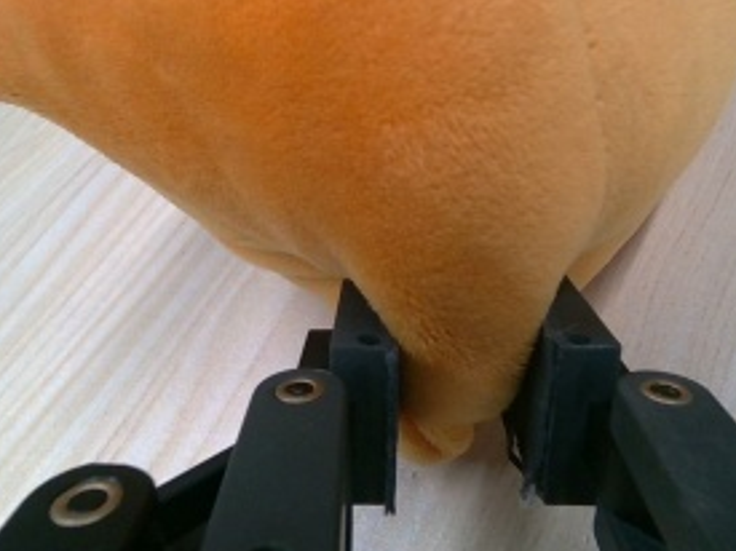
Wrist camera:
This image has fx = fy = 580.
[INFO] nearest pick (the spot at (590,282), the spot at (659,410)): The spot at (659,410)
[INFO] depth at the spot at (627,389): 6.5 centimetres
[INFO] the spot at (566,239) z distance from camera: 7.3 centimetres
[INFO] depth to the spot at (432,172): 6.5 centimetres
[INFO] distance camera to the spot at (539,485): 7.7 centimetres
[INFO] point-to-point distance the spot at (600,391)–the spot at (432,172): 3.4 centimetres
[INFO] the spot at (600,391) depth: 7.1 centimetres
